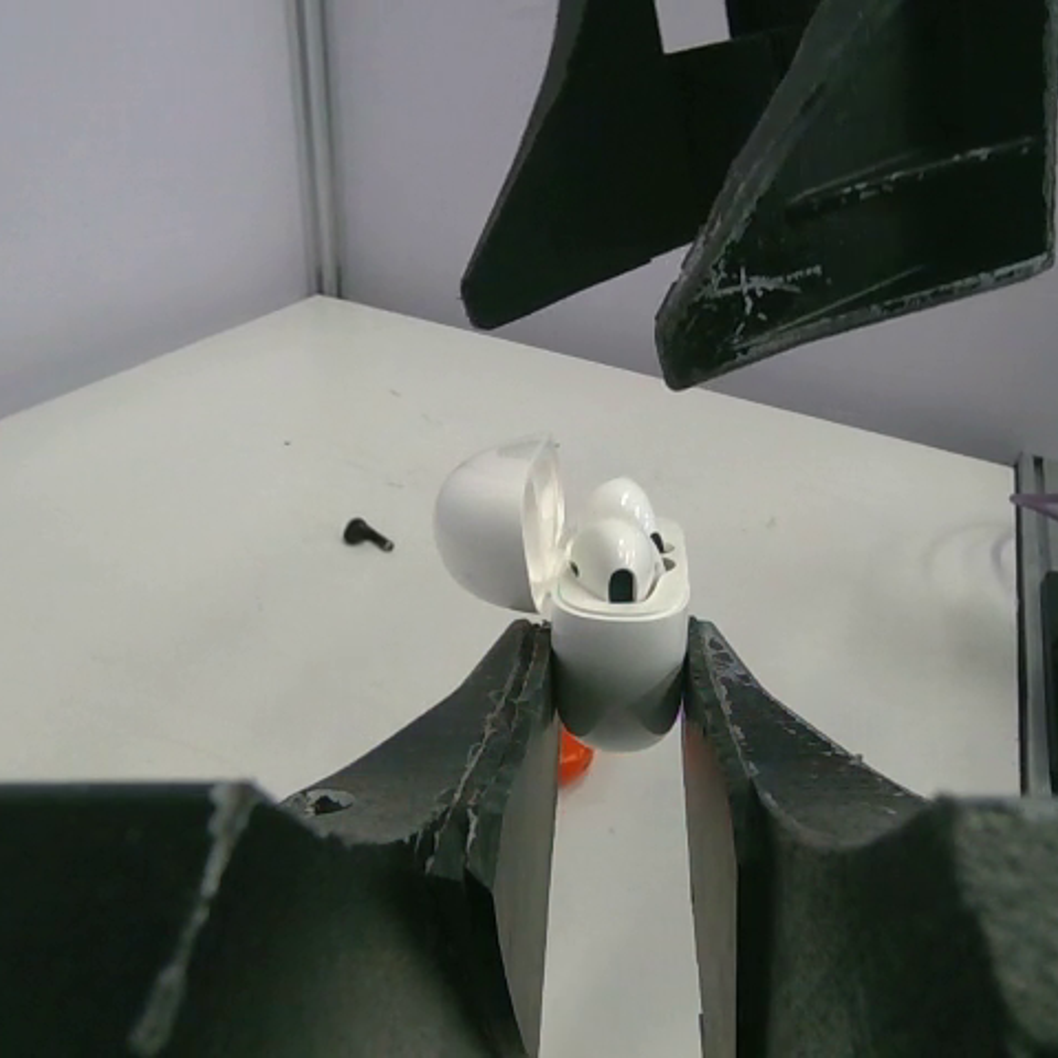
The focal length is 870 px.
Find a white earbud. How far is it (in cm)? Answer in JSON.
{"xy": [616, 563], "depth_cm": 12.3}
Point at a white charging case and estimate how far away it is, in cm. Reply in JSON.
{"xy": [499, 516], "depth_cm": 12.4}
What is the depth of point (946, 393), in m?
0.76
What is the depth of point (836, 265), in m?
0.16
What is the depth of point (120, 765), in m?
0.37
